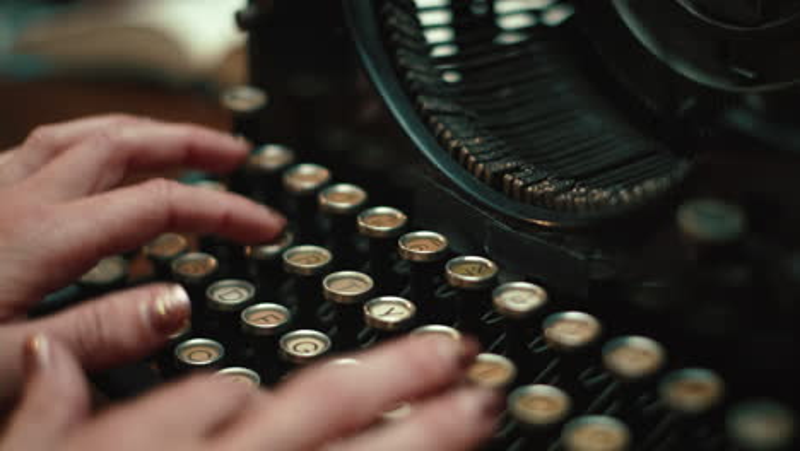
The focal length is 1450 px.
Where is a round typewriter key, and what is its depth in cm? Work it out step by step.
Pixel: (424, 270)
Opposite edges: (421, 231), (428, 322)
Size in the image = sqrt((428 - 421)^2 + (322 - 231)^2) = 91 px
True size ≈ 2.4 cm
Distance = focal length * true size / size in the image = 1450 * 2.4 / 91 = 38.2 cm
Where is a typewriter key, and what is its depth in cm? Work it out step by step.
Pixel: (518, 322)
Opposite edges: (518, 282), (520, 378)
Size in the image = sqrt((520 - 518)^2 + (378 - 282)^2) = 96 px
True size ≈ 2.4 cm
Distance = focal length * true size / size in the image = 1450 * 2.4 / 96 = 36.2 cm
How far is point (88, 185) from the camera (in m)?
0.383
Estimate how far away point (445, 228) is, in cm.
39.7
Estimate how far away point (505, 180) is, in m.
0.378
